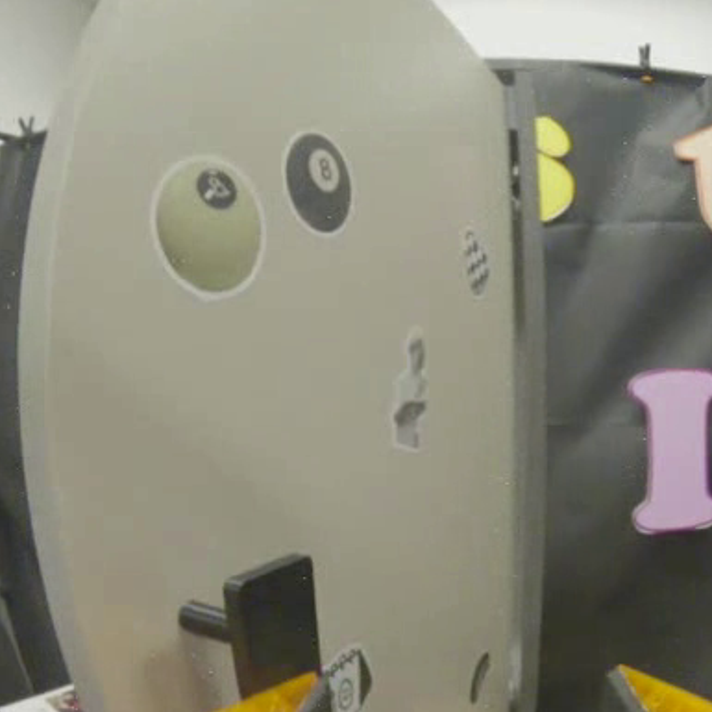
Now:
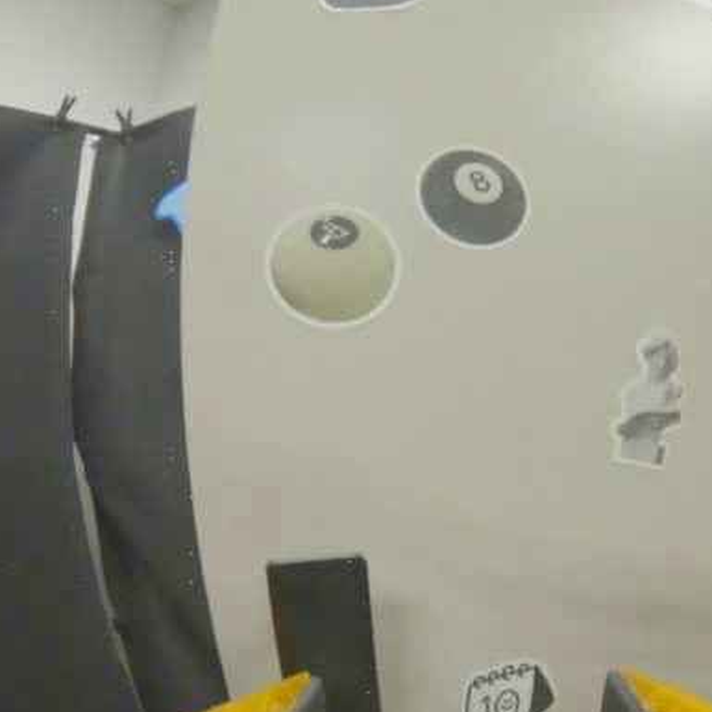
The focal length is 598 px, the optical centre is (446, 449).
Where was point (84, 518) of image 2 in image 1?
out of view
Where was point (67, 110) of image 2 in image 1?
out of view
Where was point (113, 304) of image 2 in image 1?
[1, 299]
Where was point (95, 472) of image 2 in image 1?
out of view
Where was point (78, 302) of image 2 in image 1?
out of view
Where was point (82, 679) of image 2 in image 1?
out of view
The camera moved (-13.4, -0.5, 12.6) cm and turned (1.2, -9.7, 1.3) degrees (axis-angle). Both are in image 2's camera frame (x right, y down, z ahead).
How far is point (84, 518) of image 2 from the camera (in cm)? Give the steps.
In image 1: out of view, so can't triangulate
Depth ≈ 93.0 cm
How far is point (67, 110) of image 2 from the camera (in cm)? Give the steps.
In image 1: out of view, so can't triangulate
Depth ≈ 84.4 cm
